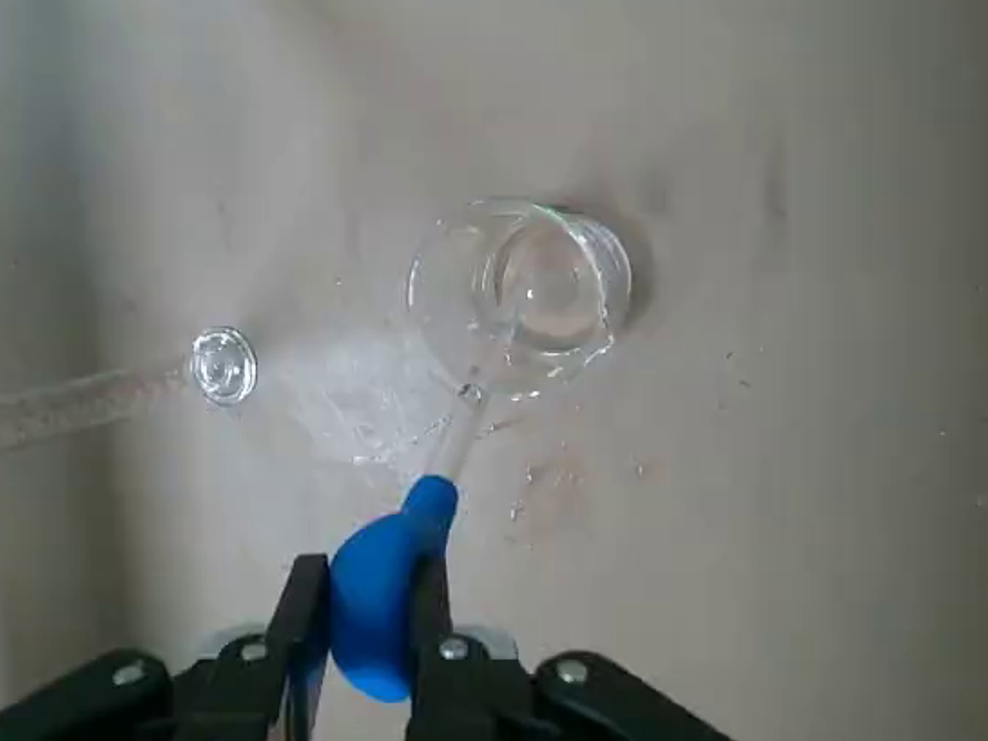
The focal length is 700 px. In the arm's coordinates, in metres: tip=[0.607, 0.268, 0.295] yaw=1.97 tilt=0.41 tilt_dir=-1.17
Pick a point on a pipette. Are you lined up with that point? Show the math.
Pipette: at (379, 595)
Where the gripper would land: (592, 380)
Gap right in the picture: about 0.008 m, after correcting for the viewing angle (in raw pixels, the point is left of the landing spot)
Gap up in the picture: about 0.007 m, after correcting for the viewing angle (in raw pixels, the point is below the landing spot)
Picture right, in the arm's axes = (cos(yaw), sin(yaw)) = (cos(1.97), sin(1.97)) = (-0.389, 0.921)
Picture up, in the arm's axes = (-sin(yaw), cos(yaw)) = (-0.921, -0.389)
Move = gap right * picture right + gap up * picture up = 0.008 * (-0.389, 0.921) + 0.007 * (-0.921, -0.389) = (-0.010, 0.005) m
Target = tip + move = (0.607, 0.268) + (-0.010, 0.005) = (0.597, 0.273) m
Distance to move = sqrt((-0.010)^2 + 0.005^2) = 0.011 m
Lined up (within 0.02 m)? 0.011 < 0.02, so yes
